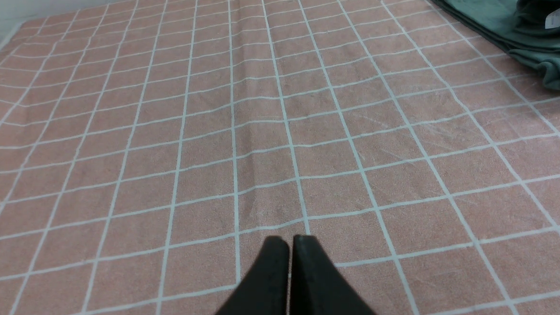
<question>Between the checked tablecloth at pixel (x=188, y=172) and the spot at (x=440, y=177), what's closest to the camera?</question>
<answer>the spot at (x=440, y=177)</answer>
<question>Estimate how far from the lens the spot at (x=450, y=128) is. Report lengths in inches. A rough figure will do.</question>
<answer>13 in</answer>
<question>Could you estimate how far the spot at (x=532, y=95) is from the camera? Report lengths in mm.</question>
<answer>352 mm</answer>
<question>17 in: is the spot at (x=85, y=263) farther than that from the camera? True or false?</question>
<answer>false</answer>
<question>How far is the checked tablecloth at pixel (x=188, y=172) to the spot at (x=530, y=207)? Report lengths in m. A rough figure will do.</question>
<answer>0.24 m</answer>
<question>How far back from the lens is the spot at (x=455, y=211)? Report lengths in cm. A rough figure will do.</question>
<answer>28 cm</answer>
